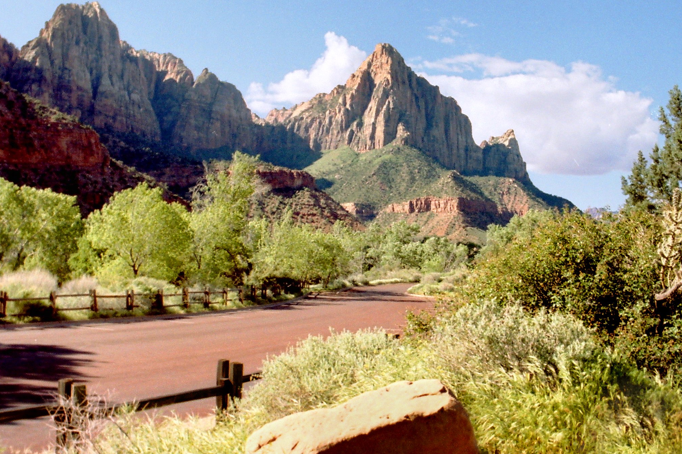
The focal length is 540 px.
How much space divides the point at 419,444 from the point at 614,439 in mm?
2269

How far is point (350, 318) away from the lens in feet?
77.1

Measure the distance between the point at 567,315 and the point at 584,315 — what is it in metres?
0.72

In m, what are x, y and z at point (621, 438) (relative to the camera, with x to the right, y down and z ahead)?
(2.65, 1.99, 5.00)

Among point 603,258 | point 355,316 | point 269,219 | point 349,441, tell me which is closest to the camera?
point 349,441

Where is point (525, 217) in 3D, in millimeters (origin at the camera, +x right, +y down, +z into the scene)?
(21288, -1130, 61524)

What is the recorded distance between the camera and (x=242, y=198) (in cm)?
3588

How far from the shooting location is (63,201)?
3442cm

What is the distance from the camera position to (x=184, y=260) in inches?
1210

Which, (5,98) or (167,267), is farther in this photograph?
(5,98)

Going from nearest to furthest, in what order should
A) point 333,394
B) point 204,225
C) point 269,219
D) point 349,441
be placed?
1. point 349,441
2. point 333,394
3. point 204,225
4. point 269,219

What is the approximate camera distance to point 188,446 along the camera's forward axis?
13.7 feet

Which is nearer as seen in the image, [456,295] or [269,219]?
[456,295]

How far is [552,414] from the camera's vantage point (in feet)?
16.9

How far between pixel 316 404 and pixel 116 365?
7784 millimetres

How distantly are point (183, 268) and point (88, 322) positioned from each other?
36.9ft

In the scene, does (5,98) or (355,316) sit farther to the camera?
(5,98)

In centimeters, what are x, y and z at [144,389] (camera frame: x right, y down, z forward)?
(-340, 282, 942)

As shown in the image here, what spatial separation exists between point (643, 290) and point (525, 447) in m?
3.76

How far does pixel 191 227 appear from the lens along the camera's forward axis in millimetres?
31774

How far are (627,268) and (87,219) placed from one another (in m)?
39.4

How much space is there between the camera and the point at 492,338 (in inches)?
242

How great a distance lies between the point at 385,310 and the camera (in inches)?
1092
